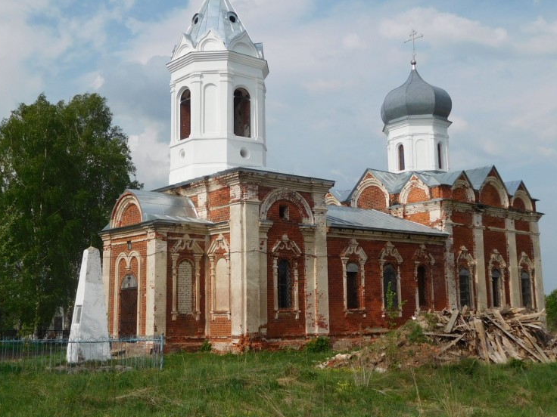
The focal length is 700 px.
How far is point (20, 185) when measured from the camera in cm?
2783

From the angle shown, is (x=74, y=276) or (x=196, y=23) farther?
(x=74, y=276)

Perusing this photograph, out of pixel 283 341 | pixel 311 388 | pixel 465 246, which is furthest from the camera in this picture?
pixel 465 246

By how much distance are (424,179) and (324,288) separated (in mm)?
8501

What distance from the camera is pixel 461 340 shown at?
16.8 m

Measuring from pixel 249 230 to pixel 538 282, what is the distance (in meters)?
16.3

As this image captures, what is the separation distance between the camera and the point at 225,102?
70.0 ft

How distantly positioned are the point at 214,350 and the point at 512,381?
30.0 ft

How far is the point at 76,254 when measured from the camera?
93.2ft

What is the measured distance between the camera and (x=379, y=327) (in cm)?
2304

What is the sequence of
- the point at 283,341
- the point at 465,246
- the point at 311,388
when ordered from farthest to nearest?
the point at 465,246, the point at 283,341, the point at 311,388

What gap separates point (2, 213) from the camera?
88.1 ft

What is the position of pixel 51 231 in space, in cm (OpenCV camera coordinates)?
(-902, 92, 2740)

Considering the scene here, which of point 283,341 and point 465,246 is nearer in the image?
point 283,341

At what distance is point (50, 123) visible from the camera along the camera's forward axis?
93.6 feet

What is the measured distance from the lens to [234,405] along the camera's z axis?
1026cm

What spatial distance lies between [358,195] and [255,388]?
62.9 feet

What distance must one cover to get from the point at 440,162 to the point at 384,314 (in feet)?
33.9

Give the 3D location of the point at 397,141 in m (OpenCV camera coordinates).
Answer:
(5.36, -3.02, 31.43)

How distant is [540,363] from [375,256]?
801 centimetres

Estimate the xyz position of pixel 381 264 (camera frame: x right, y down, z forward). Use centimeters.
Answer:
(348, 190, 2367)

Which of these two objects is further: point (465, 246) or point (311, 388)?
point (465, 246)

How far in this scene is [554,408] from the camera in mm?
10013
